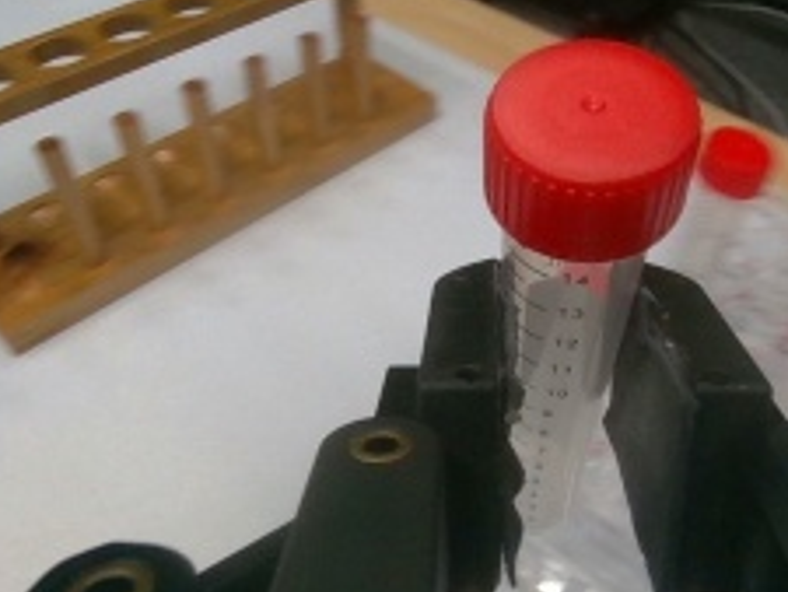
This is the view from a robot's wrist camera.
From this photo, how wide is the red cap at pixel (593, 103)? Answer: About 0.016 meters
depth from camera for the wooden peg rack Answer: About 0.316 meters
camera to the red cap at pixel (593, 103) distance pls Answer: About 0.060 meters
